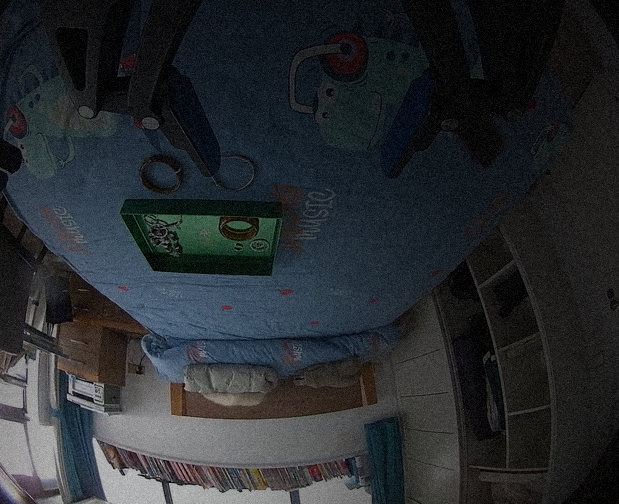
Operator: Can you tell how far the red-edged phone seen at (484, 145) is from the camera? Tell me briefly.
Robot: Close to 355 mm.
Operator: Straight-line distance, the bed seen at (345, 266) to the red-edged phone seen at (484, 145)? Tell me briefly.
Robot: Looks like 464 mm.
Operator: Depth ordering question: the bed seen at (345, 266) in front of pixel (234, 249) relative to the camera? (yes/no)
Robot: no
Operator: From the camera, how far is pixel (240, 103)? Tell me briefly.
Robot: I'd estimate 268 mm.
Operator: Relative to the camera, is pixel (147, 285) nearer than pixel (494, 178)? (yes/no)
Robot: no
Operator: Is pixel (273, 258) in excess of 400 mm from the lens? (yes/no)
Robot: yes
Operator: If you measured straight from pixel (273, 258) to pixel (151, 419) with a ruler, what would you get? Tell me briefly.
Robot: Approximately 1903 mm.
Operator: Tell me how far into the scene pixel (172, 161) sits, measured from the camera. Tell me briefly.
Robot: Depth: 308 mm.
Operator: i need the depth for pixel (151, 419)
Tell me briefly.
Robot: 1301 mm or so.
